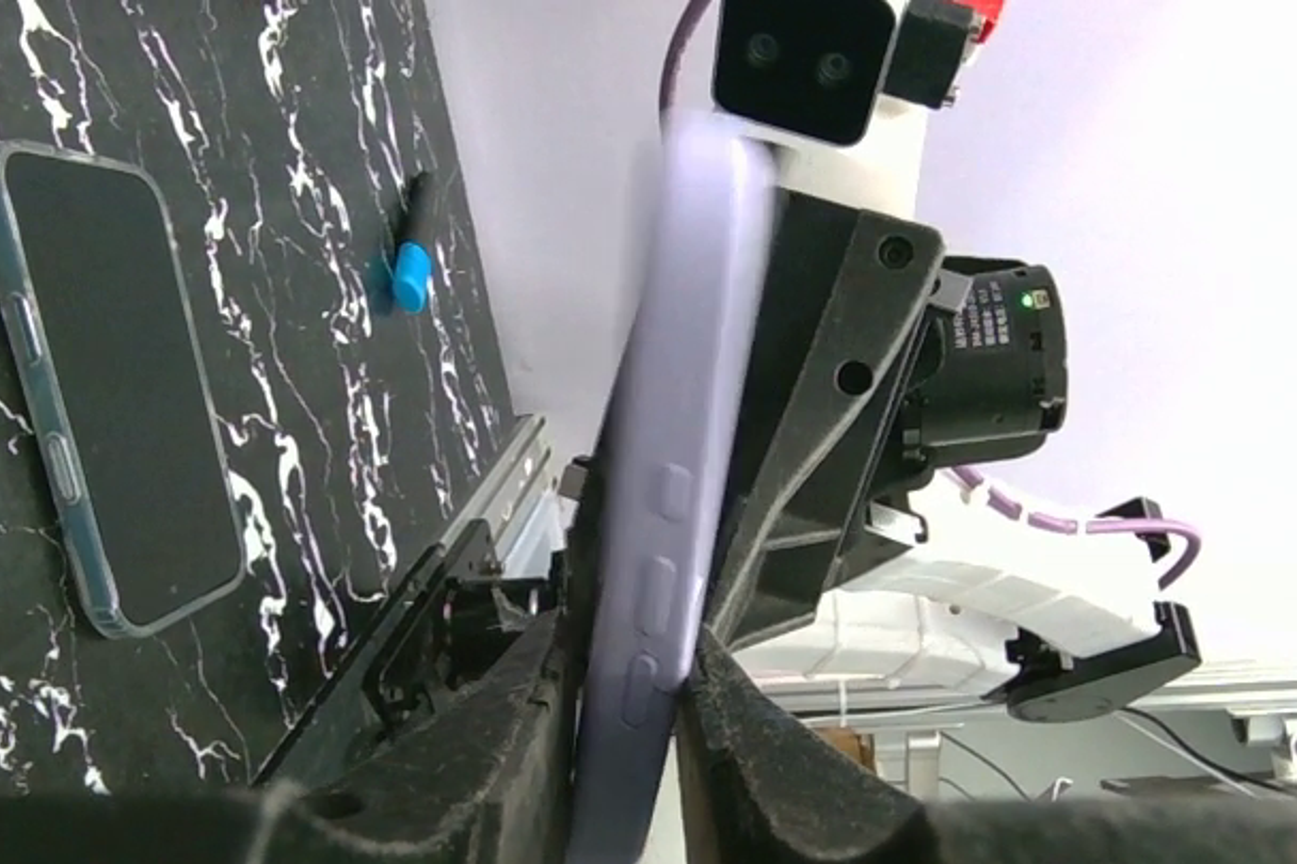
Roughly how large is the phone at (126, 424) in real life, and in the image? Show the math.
True size ≈ 15.0 cm
Opposite edges: (54, 151), (178, 616)
Size in pixels = √((178 − 54)² + (616 − 151)²) = 481 px
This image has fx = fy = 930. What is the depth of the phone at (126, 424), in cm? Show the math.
Depth = focal length × true size / size in pixels = 930 × 15.0 / 481 = 29.0 cm
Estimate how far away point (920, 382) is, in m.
0.303
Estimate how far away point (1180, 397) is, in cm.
72.6
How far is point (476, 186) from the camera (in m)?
0.714
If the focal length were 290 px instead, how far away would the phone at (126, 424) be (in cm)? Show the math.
Depth = focal length × true size / size in pixels = 290 × 15.0 / 481 = 9.0 cm
